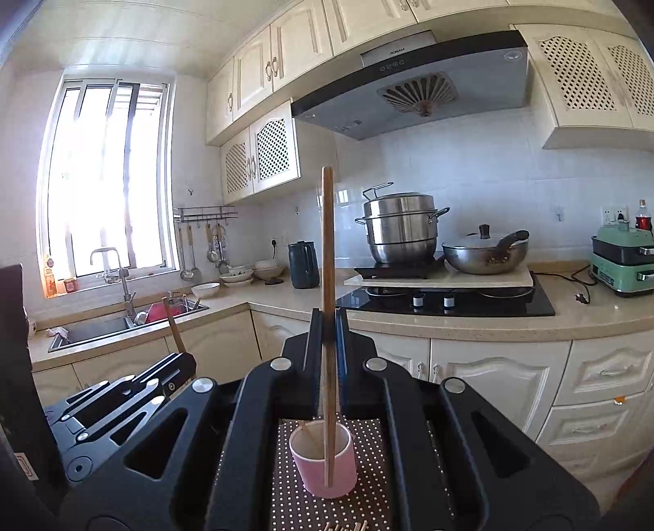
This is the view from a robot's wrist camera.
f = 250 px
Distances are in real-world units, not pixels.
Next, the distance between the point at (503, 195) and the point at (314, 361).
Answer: 1159 millimeters.
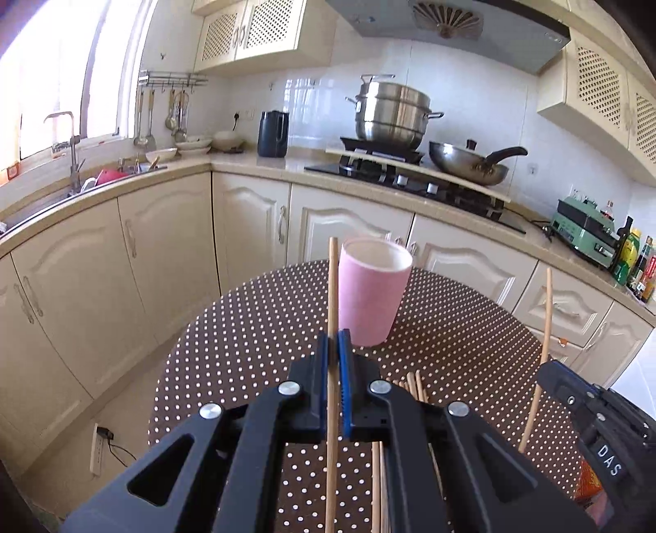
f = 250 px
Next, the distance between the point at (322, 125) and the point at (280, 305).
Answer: 1228 millimeters.
